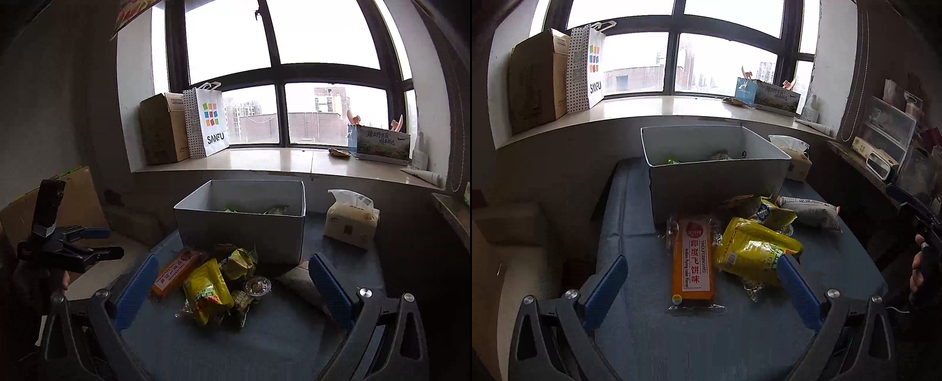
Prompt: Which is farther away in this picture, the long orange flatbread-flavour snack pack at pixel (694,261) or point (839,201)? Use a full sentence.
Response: Of the long orange flatbread-flavour snack pack at pixel (694,261) and point (839,201), the one sitting further away is point (839,201).

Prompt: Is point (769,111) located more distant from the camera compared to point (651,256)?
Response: yep

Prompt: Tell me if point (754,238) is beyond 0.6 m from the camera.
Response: nope

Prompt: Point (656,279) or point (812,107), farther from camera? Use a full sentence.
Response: Checking point (656,279) against point (812,107), the farther from the camera turns out to be point (812,107).

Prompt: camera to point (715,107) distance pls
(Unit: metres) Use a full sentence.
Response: From the viewpoint of this photo, point (715,107) is 0.651 m away.

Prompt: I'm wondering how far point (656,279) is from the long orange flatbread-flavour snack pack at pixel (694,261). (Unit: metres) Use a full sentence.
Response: Point (656,279) lies at a distance from the long orange flatbread-flavour snack pack at pixel (694,261) of about 0.064 m.

